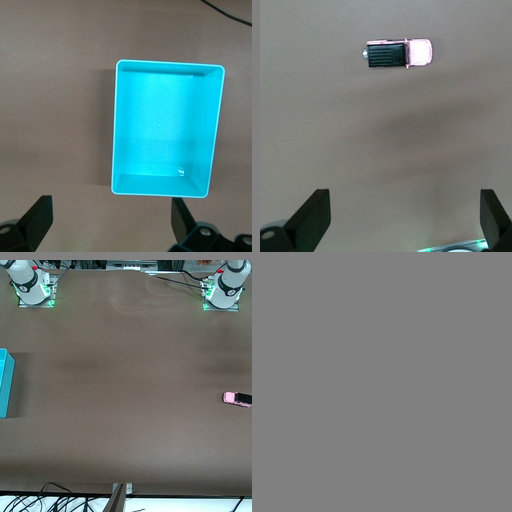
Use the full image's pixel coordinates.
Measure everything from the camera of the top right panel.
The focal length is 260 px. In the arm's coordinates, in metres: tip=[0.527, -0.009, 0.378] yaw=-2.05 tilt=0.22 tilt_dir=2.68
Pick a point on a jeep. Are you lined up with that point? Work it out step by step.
Jeep: at (400, 54)
Going straight down, the gripper lands at: (415, 71)
Gap right in the picture ≈ -0.027 m
Gap up in the picture ≈ 0.041 m
Picture right, in the arm's axes = (cos(yaw), sin(yaw)) = (cos(-2.05), sin(-2.05)) = (-0.461, -0.887)
Picture up, in the arm's axes = (-sin(yaw), cos(yaw)) = (0.887, -0.461)
Move = gap right * picture right + gap up * picture up = -0.027 * (-0.461, -0.887) + 0.041 * (0.887, -0.461) = (0.049, 0.005) m
Target = tip + move = (0.527, -0.009) + (0.049, 0.005) = (0.576, -0.004) m
Length of the move = sqrt(0.049^2 + 0.005^2) = 0.049 m
Lined up (within 0.02 m)? 0.049 >= 0.02, so no
